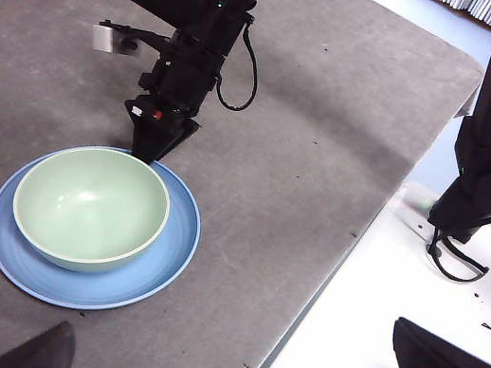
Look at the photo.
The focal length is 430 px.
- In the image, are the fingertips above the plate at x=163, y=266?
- No.
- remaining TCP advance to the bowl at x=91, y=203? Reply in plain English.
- Still 13.5 inches.
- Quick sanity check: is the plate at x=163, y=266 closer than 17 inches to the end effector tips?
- Yes.
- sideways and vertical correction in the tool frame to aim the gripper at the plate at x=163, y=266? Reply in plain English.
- Shift 2.9 inches to the left and 4.7 inches down.
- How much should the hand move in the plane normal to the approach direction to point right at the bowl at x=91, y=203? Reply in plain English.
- To center the bowl at x=91, y=203 on the tool axis, the gripper moves 6.2 inches to the left and 2.7 inches down.
